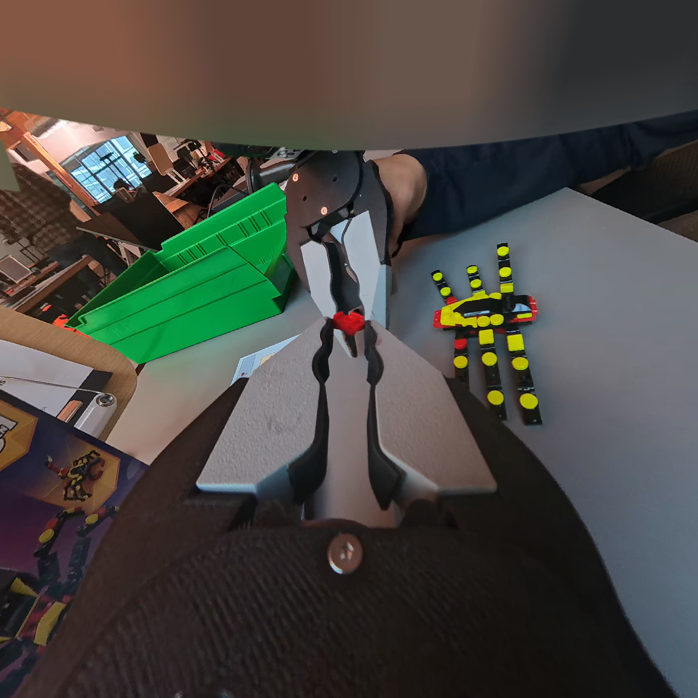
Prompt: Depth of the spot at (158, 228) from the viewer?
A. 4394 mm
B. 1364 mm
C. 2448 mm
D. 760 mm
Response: D

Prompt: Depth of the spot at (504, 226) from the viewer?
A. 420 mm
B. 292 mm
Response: B

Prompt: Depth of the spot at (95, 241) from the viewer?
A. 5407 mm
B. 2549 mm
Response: B

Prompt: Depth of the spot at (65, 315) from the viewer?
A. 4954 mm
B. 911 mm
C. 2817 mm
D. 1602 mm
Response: D

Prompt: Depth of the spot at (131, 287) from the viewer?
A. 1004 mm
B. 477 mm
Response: B

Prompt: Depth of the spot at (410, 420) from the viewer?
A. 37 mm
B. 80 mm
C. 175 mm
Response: B

